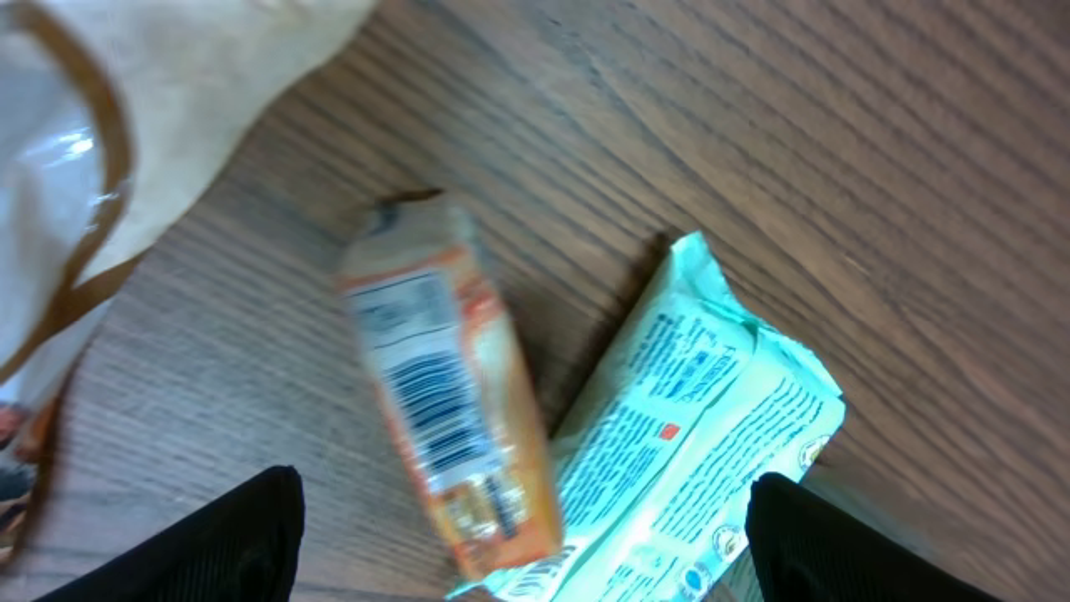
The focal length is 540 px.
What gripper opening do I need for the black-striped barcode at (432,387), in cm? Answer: My estimate is 1.3 centimeters.
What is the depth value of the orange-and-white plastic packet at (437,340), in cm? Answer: The orange-and-white plastic packet at (437,340) sits about 9.4 centimeters away.
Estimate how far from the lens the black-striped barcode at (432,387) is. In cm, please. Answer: Approximately 9.6 centimeters.
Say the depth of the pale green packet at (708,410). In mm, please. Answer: Approximately 149 millimeters.
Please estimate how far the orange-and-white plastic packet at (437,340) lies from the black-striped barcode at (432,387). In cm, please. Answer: About 0.9 centimeters apart.
